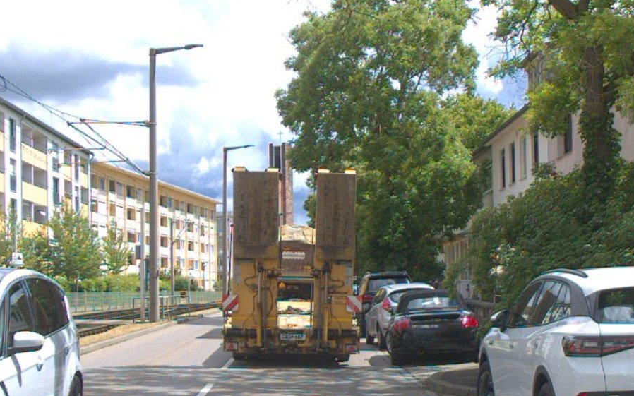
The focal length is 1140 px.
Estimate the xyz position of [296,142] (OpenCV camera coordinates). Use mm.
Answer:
(-806, -2091, 45091)

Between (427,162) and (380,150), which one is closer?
(380,150)

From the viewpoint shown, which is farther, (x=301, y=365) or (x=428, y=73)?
(x=428, y=73)

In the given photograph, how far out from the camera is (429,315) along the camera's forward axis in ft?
70.2

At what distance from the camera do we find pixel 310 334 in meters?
20.5

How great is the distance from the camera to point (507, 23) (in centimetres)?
2075

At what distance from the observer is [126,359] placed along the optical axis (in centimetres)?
2224

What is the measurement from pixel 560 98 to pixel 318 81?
26323 mm

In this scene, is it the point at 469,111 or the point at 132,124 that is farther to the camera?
the point at 469,111

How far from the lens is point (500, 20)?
20439 mm

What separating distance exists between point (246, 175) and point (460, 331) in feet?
15.8

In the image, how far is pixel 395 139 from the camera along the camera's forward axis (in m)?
43.1

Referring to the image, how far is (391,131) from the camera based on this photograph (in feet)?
149

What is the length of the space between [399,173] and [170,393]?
33131 mm

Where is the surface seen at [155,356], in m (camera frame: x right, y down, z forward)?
(-3.35, 3.13, 23.54)

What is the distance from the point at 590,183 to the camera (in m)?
16.6

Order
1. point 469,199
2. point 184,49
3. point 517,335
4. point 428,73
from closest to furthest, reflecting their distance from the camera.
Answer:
point 517,335, point 184,49, point 469,199, point 428,73

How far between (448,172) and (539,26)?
25.6m

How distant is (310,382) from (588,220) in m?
4.77

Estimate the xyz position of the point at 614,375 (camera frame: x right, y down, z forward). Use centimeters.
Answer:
(221, 126, 840)

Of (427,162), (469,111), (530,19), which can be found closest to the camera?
(530,19)

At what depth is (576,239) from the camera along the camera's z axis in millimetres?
15368

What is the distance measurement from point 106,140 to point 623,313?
3508cm
